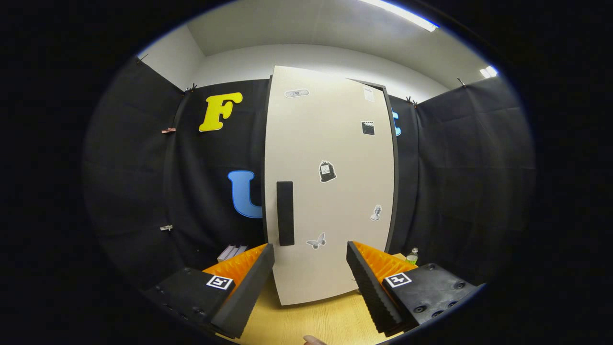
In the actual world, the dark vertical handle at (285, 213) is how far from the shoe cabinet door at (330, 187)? 128 millimeters
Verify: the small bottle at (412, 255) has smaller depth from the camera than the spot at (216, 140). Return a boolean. true
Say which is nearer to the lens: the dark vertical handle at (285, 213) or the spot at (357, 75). the dark vertical handle at (285, 213)
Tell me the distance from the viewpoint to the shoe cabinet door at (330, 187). 375 millimeters
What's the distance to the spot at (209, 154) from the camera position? 787 millimeters
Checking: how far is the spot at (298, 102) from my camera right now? 351 millimeters
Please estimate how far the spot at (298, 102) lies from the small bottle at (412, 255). 867 millimeters
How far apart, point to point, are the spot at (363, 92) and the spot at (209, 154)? 873 millimeters
